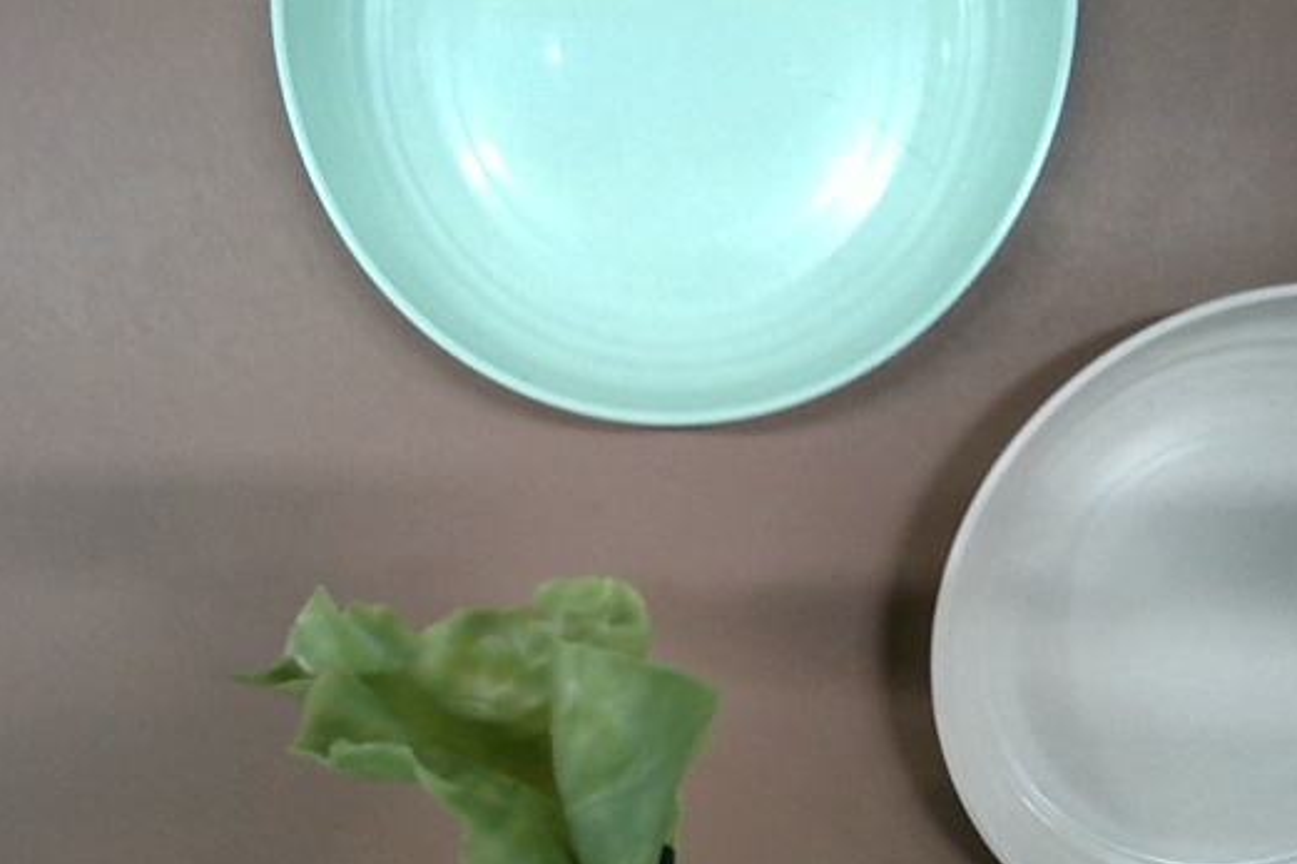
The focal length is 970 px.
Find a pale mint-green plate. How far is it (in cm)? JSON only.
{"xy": [668, 192], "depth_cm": 25.9}
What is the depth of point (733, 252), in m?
0.262
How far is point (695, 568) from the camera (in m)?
0.287
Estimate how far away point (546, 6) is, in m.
0.251
